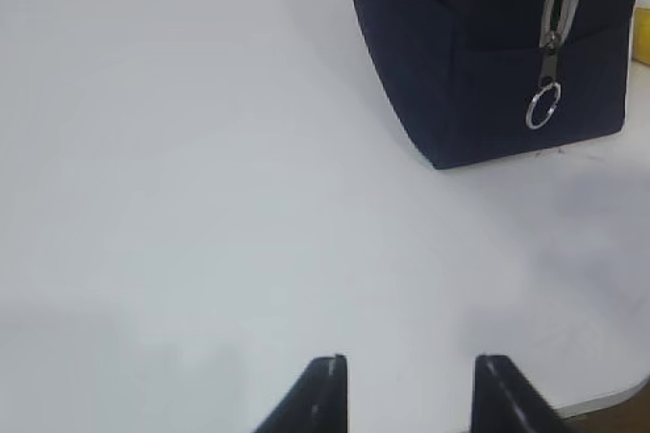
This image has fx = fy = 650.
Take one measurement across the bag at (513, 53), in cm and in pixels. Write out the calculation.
Real size: about 18.2 cm
Edge pixels: (370, 53), (628, 53)
Size in pixels = 628 - 370 = 258 px
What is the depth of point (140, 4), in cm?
59.5
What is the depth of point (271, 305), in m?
0.394
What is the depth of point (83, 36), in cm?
57.2
